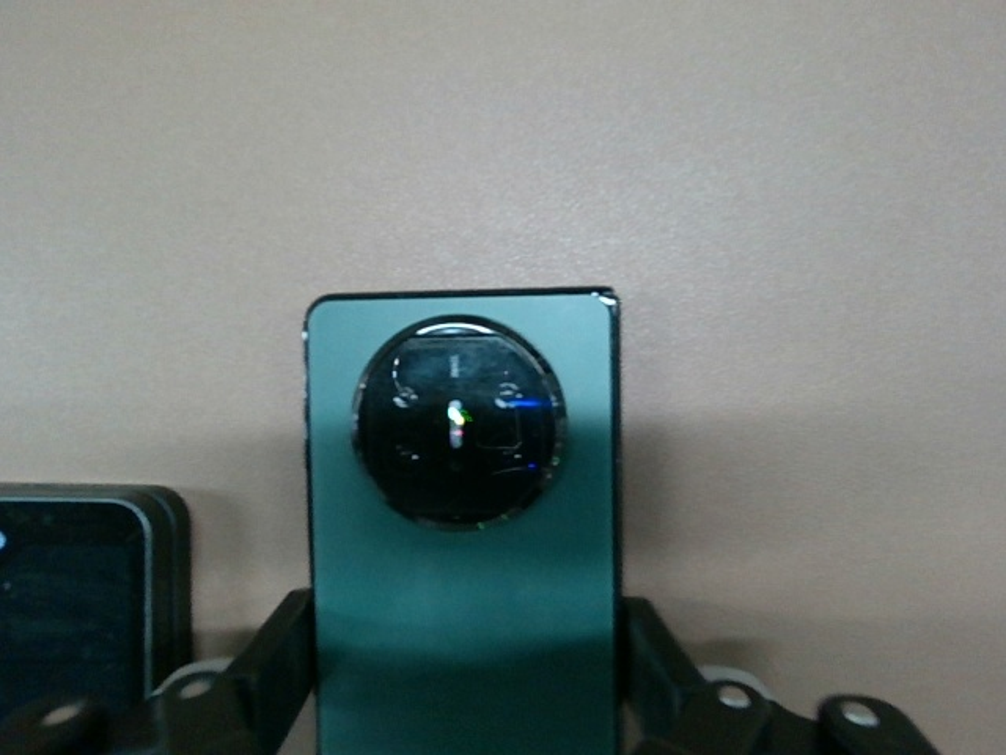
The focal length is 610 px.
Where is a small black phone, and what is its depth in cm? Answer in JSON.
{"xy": [87, 614], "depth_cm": 13.4}
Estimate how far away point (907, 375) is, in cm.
13.6
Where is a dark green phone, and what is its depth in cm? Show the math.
Pixel: (464, 519)
Endpoints: (311, 526), (616, 521)
Apparent span = √((616 − 311)² + (526 − 521)²) = 305 px
Physical span ≈ 6.6 cm
Distance from the camera = focal length × physical span ÷ apparent span = 610 × 6.6 ÷ 305 = 13.2 cm
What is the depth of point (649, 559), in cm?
14.1
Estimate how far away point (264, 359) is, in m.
0.14
